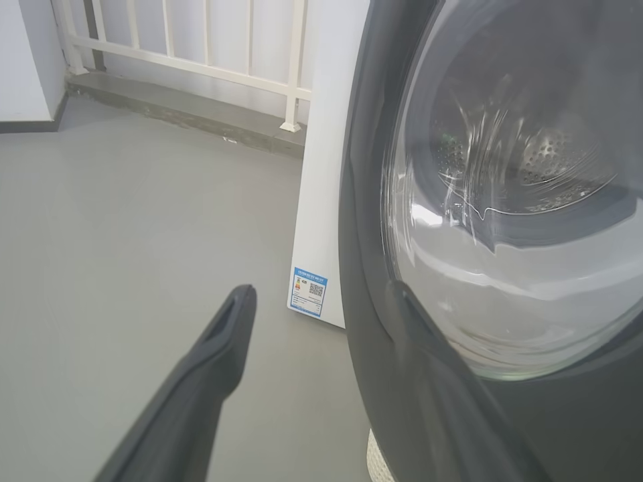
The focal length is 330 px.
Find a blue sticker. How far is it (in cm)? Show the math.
Location: (309, 290)
Opposite edges: (291, 289), (324, 296)
Apparent span = sqrt((324 - 291)^2 + (296 - 289)^2) = 34 px
Real span: about 6.3 cm
Depth = focal length * real span / apparent span = 330 * 6.3 / 34 = 61.1 cm
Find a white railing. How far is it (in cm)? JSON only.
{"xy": [204, 53], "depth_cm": 124.7}
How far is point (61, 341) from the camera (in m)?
0.540
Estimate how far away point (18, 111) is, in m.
1.107
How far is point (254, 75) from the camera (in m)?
1.245
